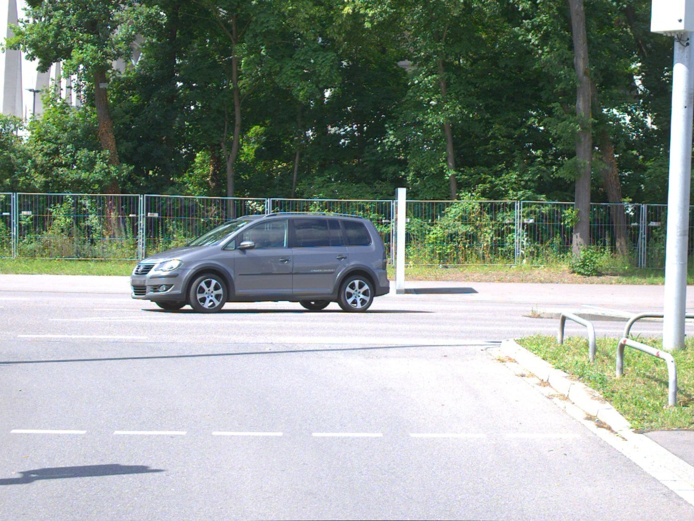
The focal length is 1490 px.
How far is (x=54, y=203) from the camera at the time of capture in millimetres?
43084

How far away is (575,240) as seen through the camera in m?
43.1

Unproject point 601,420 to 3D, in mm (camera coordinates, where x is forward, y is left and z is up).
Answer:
(11376, -1950, -1222)

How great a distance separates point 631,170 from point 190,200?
13.3 meters

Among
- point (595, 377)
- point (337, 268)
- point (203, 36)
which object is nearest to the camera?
point (595, 377)

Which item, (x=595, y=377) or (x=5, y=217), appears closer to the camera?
(x=595, y=377)

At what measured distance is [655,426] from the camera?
1078cm

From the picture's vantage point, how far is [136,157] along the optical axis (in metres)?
45.7

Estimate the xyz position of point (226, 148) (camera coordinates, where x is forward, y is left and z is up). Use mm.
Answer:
(49729, 4036, 3729)

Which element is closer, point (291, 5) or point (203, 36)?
point (291, 5)

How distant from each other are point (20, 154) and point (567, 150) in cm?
1582

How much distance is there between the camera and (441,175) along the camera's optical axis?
1738 inches

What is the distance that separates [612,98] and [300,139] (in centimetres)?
1159

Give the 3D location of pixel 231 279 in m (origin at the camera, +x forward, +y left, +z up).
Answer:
(23.91, 1.85, -0.31)

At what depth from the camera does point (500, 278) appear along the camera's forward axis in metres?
38.5

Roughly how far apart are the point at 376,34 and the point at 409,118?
10.5ft

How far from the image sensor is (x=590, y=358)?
573 inches

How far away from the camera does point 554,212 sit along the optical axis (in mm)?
42657

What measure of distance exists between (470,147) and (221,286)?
71.3ft

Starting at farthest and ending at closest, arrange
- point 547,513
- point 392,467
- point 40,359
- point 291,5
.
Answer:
point 291,5, point 40,359, point 392,467, point 547,513

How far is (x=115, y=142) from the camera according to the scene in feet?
143

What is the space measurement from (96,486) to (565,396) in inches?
215

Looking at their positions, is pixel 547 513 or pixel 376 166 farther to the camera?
pixel 376 166
